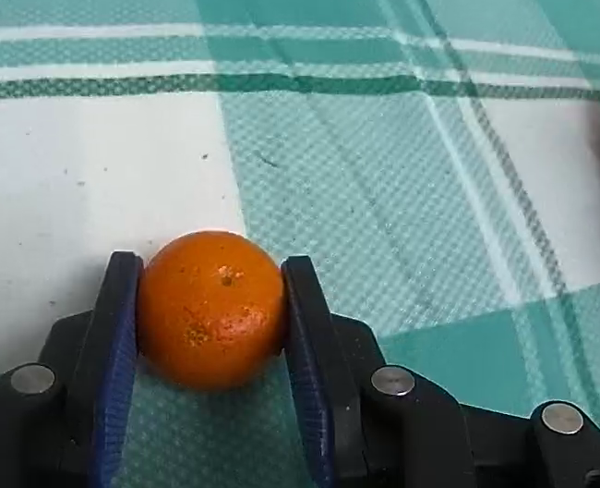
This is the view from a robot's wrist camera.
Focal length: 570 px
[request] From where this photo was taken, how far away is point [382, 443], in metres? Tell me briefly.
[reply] Roughly 0.078 metres.
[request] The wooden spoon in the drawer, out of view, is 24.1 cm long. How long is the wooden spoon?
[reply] 24.1 cm
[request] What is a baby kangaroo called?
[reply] A joey
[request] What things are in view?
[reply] A small orange fruit, a black gripper and a checked cloth are in view.
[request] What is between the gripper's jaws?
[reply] It is a small orange citrus fruit.
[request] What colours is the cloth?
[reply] The cloth is green and white.
